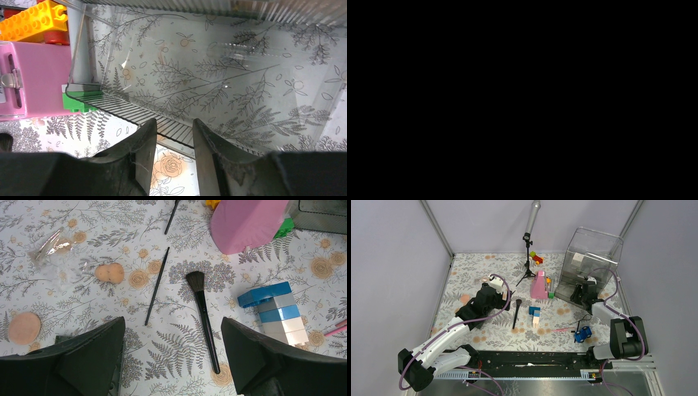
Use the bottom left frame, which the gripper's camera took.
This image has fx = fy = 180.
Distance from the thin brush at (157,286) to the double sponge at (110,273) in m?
0.088 metres.
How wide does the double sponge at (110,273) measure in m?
0.032 metres.
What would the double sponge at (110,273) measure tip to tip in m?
0.055 metres.
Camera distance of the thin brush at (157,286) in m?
0.344 metres.
